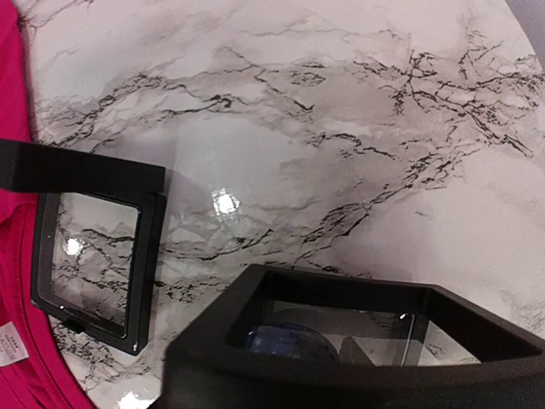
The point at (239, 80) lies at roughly 4.6 inches from the camera.
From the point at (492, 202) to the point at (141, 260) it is 6.0 inches.
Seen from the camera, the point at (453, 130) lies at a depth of 4.3 inches.
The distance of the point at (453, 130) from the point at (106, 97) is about 6.5 inches.
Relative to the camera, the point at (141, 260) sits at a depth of 4.2 inches.
